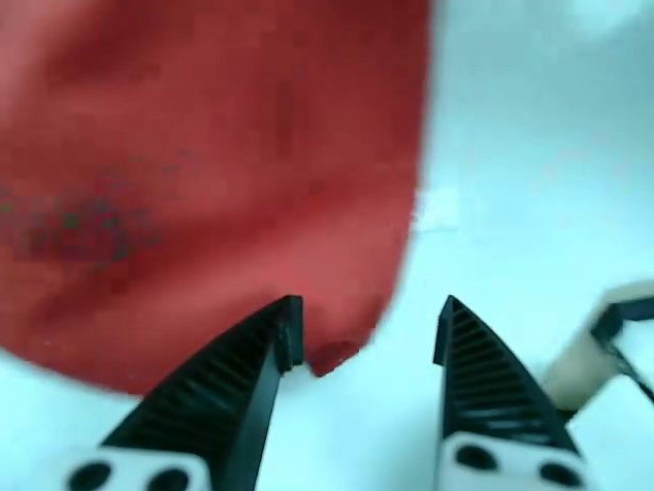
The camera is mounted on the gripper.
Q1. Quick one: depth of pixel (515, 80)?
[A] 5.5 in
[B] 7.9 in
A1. [A] 5.5 in

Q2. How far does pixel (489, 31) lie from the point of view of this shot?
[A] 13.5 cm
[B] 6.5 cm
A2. [A] 13.5 cm

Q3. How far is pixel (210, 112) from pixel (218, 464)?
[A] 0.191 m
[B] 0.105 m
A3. [B] 0.105 m

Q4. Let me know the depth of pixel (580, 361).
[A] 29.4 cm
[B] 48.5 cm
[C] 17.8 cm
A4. [C] 17.8 cm

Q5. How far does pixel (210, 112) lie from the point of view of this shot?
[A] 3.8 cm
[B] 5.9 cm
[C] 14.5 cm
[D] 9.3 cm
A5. [C] 14.5 cm

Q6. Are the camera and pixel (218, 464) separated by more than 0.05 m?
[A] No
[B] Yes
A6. [B] Yes

